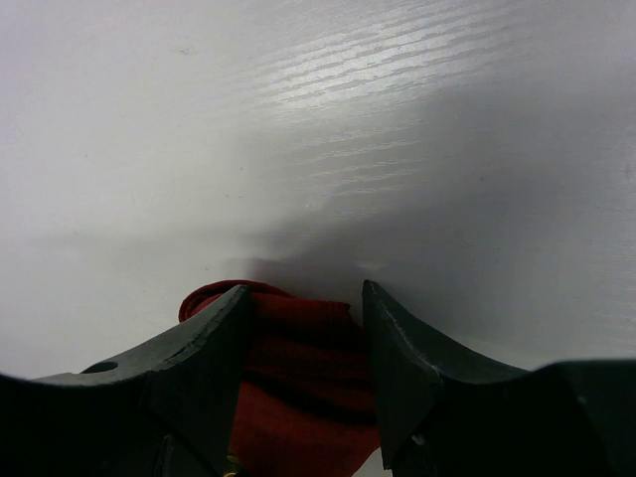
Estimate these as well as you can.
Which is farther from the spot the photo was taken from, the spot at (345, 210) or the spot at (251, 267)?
spot at (251, 267)
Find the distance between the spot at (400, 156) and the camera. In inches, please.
4.7
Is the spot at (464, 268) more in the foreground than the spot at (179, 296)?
yes
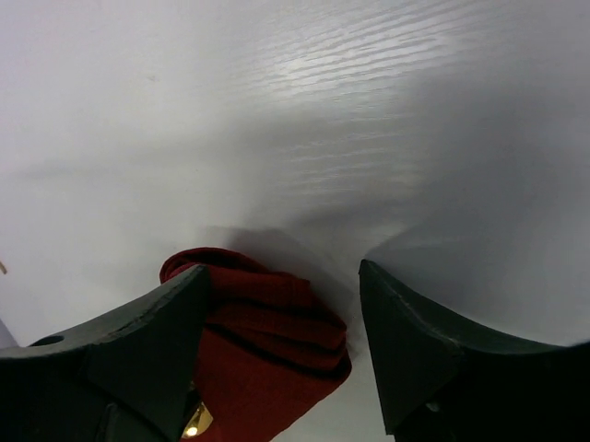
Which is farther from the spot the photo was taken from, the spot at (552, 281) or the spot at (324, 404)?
spot at (324, 404)
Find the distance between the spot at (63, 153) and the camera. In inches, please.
9.5
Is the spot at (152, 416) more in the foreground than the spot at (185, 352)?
yes
